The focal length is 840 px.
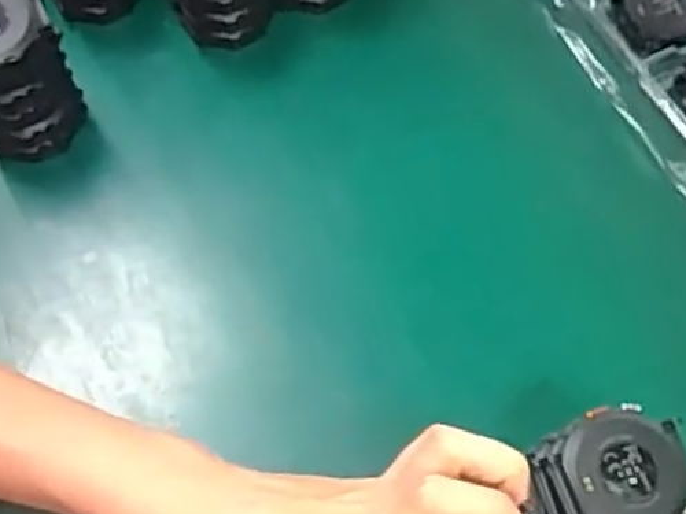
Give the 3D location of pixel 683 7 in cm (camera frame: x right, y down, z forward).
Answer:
(18.4, -13.5, 48.1)

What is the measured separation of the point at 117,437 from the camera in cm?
33.2

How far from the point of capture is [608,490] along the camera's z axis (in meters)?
0.318

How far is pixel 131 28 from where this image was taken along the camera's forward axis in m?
0.480

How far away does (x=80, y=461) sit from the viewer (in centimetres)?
32.0

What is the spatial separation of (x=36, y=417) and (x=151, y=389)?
0.215ft

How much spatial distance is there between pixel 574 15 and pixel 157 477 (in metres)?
0.337

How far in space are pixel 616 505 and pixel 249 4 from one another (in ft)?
1.003

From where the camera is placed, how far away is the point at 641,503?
1.039 ft

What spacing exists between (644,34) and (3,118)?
0.345 meters

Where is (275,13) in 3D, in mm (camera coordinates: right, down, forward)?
(-39, -136, 477)

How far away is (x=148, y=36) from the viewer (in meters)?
0.476

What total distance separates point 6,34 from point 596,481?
12.30 inches

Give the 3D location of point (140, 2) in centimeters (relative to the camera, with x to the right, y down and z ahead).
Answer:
(-11.6, -14.6, 48.1)

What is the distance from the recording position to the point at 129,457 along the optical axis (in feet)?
1.069

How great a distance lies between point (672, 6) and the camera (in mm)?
481

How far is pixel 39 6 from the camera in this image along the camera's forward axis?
0.387 m

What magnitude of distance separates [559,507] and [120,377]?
0.665 ft
